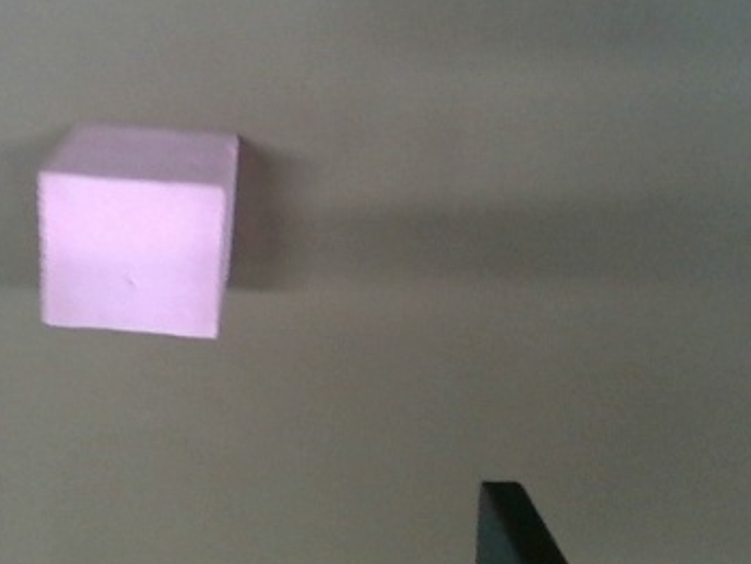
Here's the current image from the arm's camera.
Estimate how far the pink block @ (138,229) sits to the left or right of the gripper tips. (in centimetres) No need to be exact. 4 cm to the left.
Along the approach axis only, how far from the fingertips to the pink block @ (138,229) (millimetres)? Approx. 124 mm.
